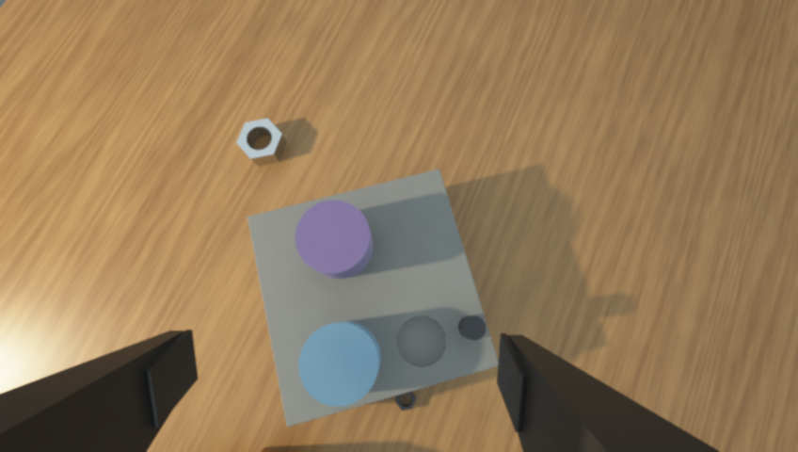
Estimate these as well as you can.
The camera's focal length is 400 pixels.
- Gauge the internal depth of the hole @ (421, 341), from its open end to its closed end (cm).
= 0.5
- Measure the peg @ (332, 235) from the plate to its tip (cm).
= 4.2
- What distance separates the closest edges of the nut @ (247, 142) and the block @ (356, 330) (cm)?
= 6.8
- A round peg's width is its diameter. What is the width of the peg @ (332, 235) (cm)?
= 5.3
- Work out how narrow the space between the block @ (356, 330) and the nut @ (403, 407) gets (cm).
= 0.6
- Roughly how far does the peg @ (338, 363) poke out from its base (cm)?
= 4.0
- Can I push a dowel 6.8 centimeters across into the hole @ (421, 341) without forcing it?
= Nope.
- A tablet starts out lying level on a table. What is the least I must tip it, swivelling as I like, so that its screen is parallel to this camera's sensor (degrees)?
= 13
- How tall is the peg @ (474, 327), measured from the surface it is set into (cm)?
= 1.9
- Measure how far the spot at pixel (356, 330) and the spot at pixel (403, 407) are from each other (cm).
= 11.8
